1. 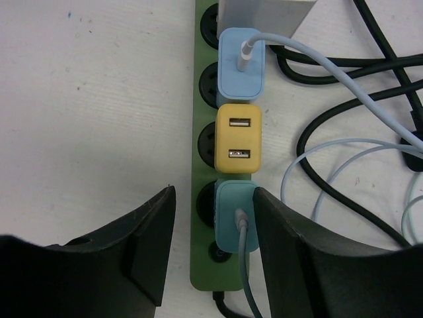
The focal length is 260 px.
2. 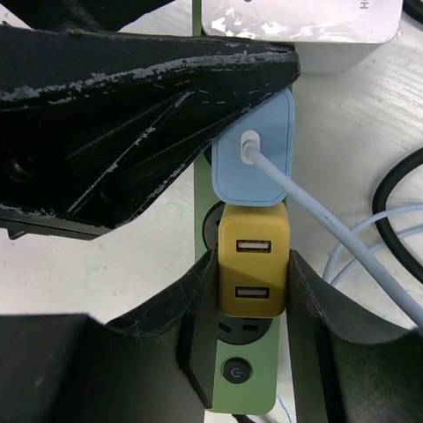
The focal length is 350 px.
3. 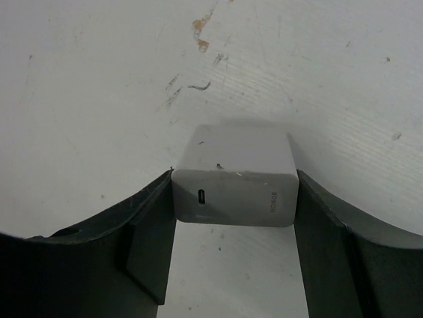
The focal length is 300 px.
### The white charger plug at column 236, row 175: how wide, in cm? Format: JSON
{"estimate_cm": 5.3}

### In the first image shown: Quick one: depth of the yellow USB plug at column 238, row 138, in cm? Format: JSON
{"estimate_cm": 14.5}

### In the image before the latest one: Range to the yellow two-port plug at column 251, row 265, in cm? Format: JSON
{"estimate_cm": 12.8}

